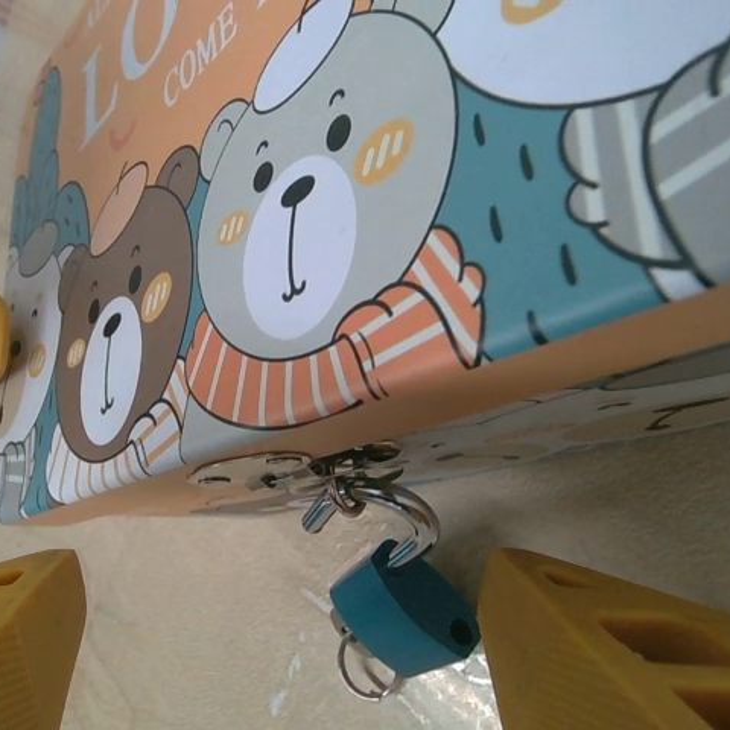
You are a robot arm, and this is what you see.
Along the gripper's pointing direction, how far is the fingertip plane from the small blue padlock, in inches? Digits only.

0.3

